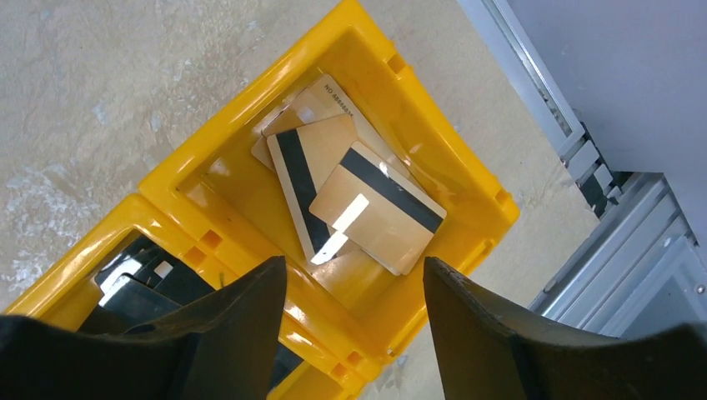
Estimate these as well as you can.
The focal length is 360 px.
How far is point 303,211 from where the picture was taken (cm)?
The depth is 22.3 cm.
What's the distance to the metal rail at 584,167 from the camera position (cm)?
It's 32.8 cm away.
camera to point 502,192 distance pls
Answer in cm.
Looks like 19.0 cm.
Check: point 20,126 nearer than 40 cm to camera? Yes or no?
Yes
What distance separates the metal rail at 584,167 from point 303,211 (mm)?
I'd say 264 mm.
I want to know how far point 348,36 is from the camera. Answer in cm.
It's about 15.9 cm away.
